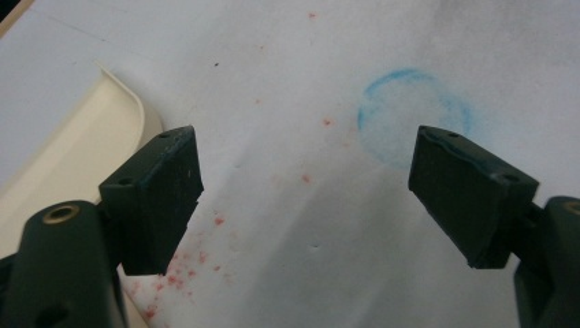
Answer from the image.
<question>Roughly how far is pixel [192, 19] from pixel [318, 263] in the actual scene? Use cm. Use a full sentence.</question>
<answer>From pixel [192, 19] to pixel [318, 263] it is 18.4 cm.</answer>
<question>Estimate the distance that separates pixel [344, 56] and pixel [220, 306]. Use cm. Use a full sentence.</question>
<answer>The actual distance between pixel [344, 56] and pixel [220, 306] is close to 13.2 cm.</answer>
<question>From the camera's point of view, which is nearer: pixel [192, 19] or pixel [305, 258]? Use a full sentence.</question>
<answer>For pixel [192, 19] versus pixel [305, 258], closer to the camera is pixel [305, 258].</answer>
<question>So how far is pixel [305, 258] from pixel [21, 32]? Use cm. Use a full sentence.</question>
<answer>Pixel [305, 258] and pixel [21, 32] sit about 35.9 cm from each other.</answer>
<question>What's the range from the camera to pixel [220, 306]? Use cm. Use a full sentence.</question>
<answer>Pixel [220, 306] has a depth from the camera of 12.5 cm.</answer>
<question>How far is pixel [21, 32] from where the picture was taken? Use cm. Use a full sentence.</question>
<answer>The depth of pixel [21, 32] is 28.9 cm.</answer>
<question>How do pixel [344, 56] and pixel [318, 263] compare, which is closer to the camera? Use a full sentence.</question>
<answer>From the camera's viewpoint, the closer of pixel [344, 56] and pixel [318, 263] is pixel [318, 263].</answer>
